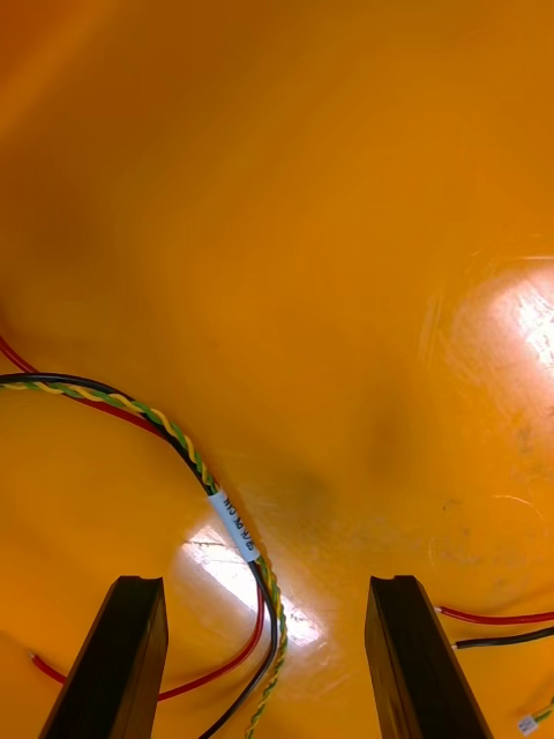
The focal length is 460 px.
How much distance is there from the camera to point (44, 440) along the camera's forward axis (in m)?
0.113

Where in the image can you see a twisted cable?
(237, 527)

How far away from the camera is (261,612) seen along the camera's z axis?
132 millimetres

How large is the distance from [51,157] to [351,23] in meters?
0.062

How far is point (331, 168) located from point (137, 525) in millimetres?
100

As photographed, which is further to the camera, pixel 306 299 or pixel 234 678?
pixel 234 678

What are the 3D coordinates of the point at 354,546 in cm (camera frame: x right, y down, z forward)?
(2.4, 4.8, 12.4)

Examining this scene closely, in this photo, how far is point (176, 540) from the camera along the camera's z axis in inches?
4.89

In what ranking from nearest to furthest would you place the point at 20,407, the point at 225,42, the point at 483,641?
the point at 225,42 < the point at 20,407 < the point at 483,641

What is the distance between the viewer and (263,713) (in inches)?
5.91

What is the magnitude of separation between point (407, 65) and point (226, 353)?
0.067 m

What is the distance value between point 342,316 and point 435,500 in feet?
0.183

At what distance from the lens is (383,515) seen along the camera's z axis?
120 millimetres

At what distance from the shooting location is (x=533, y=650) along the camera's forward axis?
13.6cm

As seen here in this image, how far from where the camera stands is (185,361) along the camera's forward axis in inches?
4.13

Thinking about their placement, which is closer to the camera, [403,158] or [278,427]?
[403,158]

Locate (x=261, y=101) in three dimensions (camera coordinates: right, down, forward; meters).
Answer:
(-0.001, -0.051, 0.085)

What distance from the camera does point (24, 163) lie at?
3.55 inches
